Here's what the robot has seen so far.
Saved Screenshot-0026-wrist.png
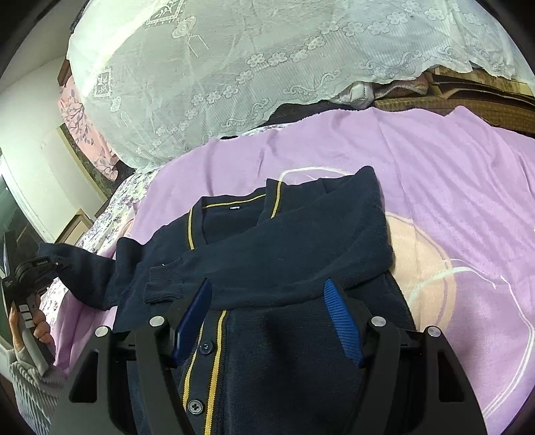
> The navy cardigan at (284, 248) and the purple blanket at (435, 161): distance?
around 22.3 centimeters
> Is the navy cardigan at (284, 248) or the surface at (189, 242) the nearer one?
the navy cardigan at (284, 248)
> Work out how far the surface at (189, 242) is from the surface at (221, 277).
around 9.3 centimeters
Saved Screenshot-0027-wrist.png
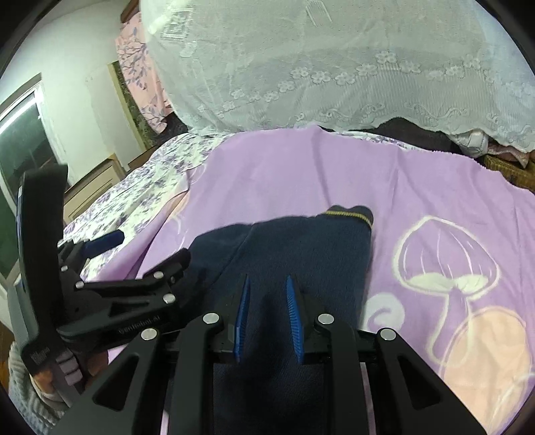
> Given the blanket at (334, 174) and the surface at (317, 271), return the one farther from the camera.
the blanket at (334, 174)
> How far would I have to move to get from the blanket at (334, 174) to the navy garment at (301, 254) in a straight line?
around 18.9 centimeters
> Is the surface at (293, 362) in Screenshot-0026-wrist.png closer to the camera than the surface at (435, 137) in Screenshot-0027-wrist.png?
yep
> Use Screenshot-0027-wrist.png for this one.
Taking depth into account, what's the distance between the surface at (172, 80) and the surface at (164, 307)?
around 89.5 centimeters
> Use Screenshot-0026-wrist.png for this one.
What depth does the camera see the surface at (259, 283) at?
around 19.4 centimeters
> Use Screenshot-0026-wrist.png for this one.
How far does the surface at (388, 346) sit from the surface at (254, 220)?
around 23.9 centimeters
